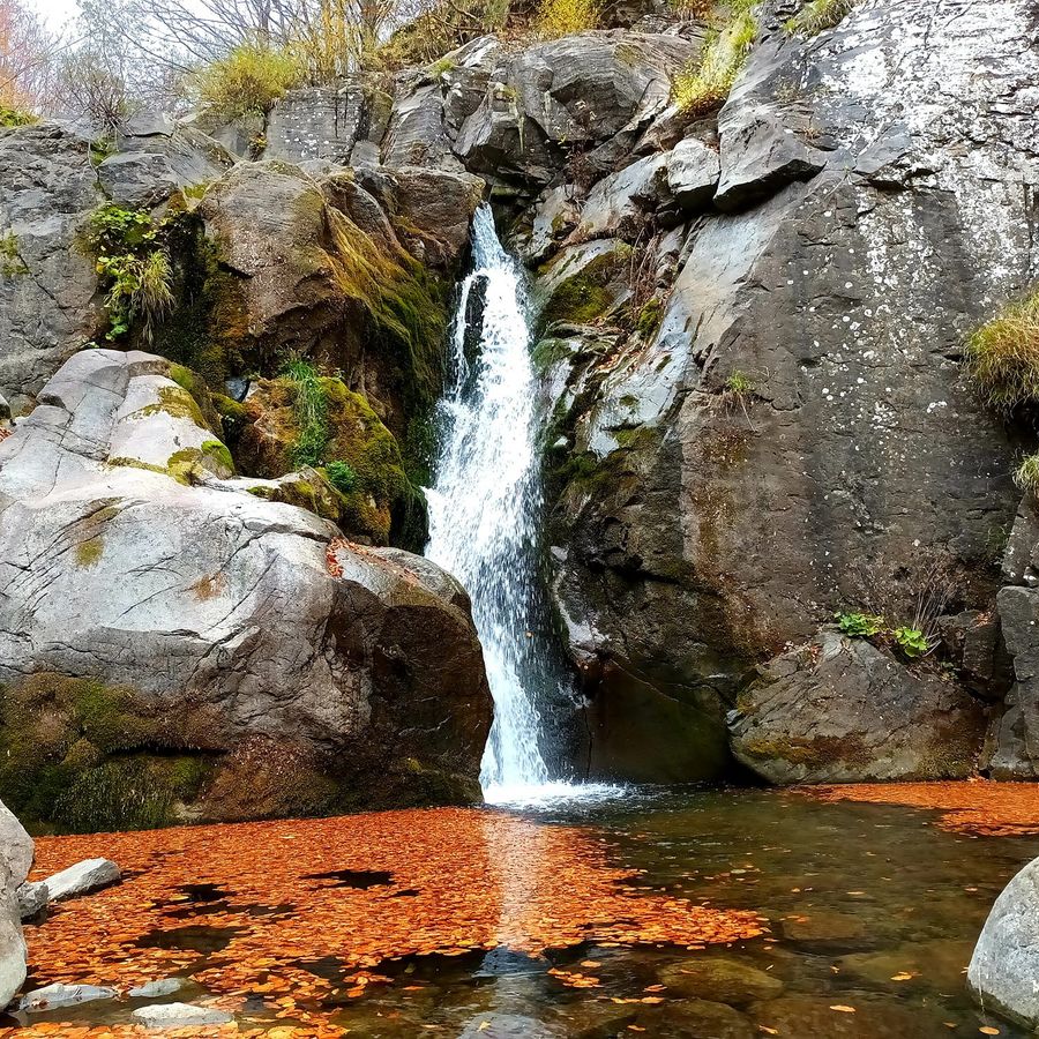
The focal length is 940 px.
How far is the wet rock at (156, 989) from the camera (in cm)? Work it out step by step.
Edges: (127, 994), (185, 983)
Physical size ~ 24.2 cm
Size in the image = sqrt((185 - 127)**2 + (994 - 983)**2) = 59 px
Depth = focal length * physical size / size in the image = 940 * 24.2 / 59 = 385.6 cm
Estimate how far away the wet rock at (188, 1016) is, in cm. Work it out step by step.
Edges: (133, 1018), (228, 1013)
Physical size ~ 35.7 cm
Size in the image = sqrt((228 - 133)**2 + (1018 - 1013)**2) = 95 px
Depth = focal length * physical size / size in the image = 940 * 35.7 / 95 = 353.2 cm
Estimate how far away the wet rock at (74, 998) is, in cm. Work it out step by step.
Edges: (17, 1008), (117, 990)
Physical size ~ 40.7 cm
Size in the image = sqrt((117 - 17)**2 + (1008 - 990)**2) = 102 px
Depth = focal length * physical size / size in the image = 940 * 40.7 / 102 = 375.1 cm
